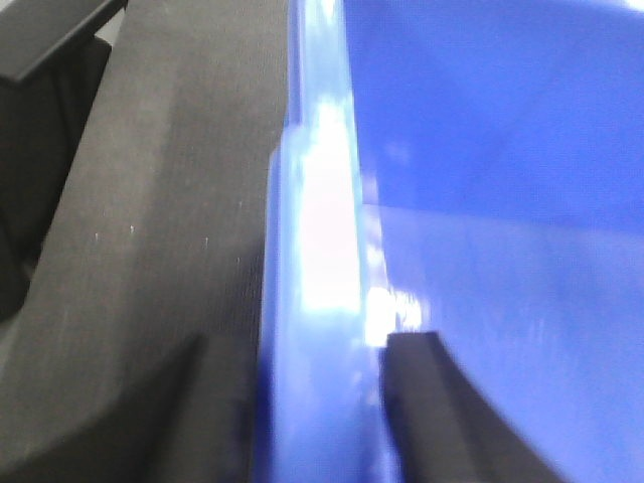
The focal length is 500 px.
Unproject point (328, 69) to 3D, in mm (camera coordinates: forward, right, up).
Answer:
(152, 5, 46)

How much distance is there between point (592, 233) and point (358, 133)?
0.694 feet

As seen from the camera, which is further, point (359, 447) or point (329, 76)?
point (329, 76)

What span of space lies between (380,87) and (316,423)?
199 millimetres

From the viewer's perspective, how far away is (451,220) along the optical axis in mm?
352

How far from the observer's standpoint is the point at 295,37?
0.155 metres

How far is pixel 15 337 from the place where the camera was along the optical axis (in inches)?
11.19

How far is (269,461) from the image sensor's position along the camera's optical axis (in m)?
0.093

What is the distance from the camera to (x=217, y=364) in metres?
0.090

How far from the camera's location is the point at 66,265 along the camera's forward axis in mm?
313

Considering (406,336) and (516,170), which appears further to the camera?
(516,170)

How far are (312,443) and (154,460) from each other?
0.034 meters

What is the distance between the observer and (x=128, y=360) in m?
0.287

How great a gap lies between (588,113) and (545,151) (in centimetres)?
3.2

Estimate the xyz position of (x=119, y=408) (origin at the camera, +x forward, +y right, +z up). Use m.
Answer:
(0.079, -0.030, -0.030)

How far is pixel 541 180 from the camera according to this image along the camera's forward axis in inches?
12.67

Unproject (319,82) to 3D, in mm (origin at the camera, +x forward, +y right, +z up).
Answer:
(147, 3, 41)

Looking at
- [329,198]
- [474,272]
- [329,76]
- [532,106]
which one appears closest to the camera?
[329,198]

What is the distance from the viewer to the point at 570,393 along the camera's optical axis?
0.312 meters

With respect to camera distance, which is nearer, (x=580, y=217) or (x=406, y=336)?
(x=406, y=336)

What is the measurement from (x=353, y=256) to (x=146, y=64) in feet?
1.206

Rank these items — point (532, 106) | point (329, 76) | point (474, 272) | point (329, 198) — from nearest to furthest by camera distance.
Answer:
point (329, 198), point (329, 76), point (532, 106), point (474, 272)

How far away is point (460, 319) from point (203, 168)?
0.209 meters
